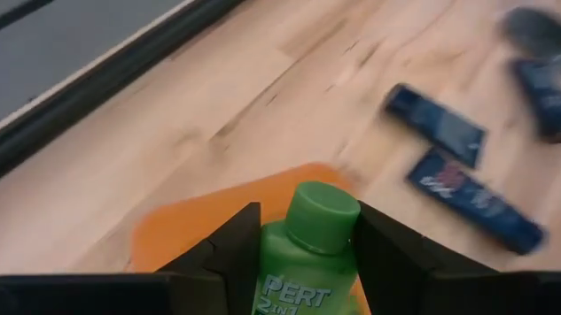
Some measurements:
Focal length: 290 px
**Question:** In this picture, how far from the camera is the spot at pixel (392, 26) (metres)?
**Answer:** Approx. 0.325m.

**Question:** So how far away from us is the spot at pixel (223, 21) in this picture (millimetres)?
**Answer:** Approx. 306mm.

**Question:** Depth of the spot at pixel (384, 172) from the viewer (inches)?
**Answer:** Approx. 10.0in.

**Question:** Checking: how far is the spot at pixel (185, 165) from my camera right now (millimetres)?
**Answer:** Approx. 241mm.

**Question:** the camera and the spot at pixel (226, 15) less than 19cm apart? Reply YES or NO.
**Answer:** NO.

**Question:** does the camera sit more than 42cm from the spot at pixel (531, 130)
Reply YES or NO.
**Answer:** NO.

